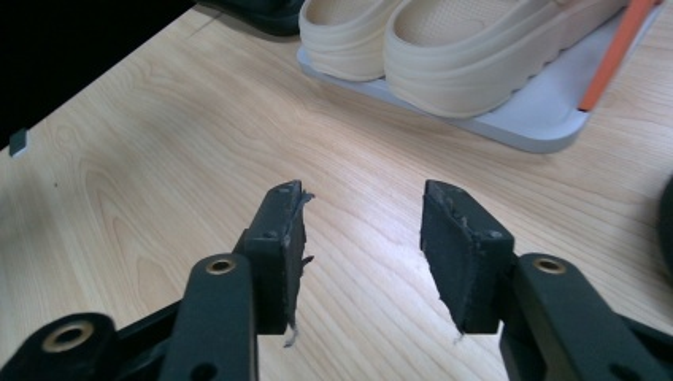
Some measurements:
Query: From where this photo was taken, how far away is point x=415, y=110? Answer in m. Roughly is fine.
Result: Somewhere near 0.26 metres.
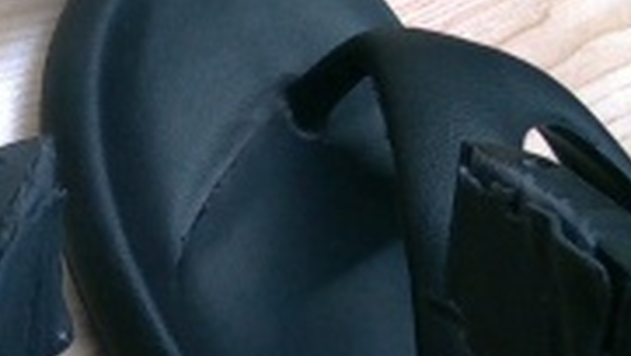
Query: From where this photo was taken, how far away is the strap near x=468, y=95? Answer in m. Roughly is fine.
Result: Somewhere near 0.15 metres.
